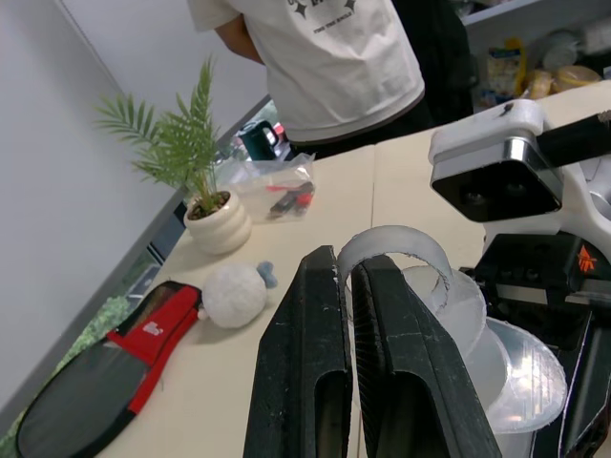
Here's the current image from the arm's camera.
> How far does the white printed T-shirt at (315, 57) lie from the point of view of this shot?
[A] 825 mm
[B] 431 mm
[A] 825 mm
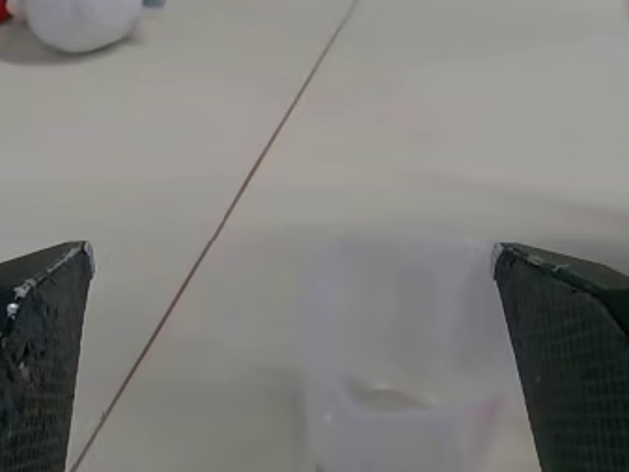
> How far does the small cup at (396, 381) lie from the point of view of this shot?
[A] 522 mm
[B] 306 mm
[B] 306 mm
